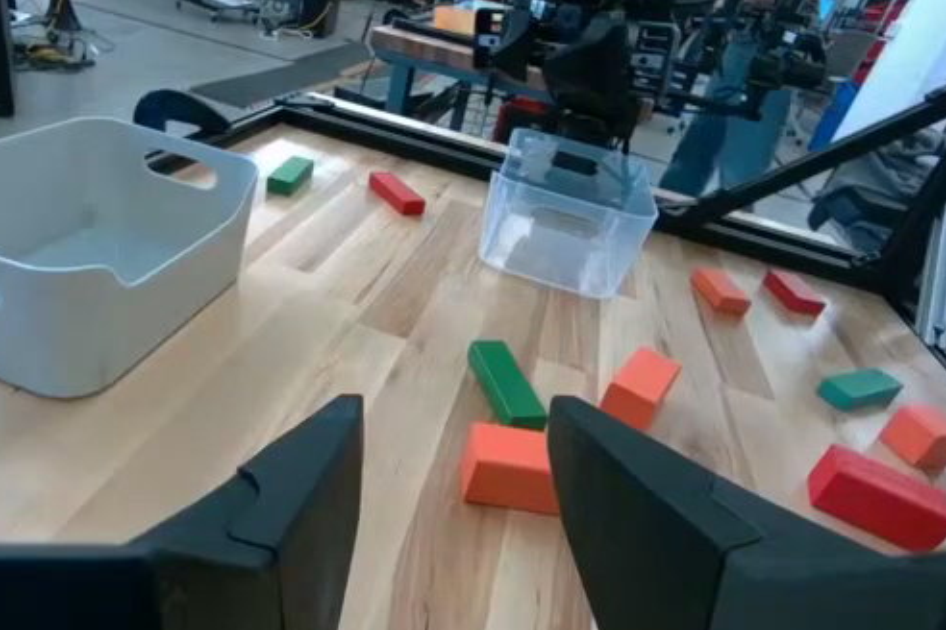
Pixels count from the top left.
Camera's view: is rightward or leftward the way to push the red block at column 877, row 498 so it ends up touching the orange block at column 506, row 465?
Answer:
Leftward.
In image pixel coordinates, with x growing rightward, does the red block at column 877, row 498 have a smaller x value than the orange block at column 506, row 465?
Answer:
No.
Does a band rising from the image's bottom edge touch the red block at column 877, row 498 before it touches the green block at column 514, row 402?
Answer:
Yes.
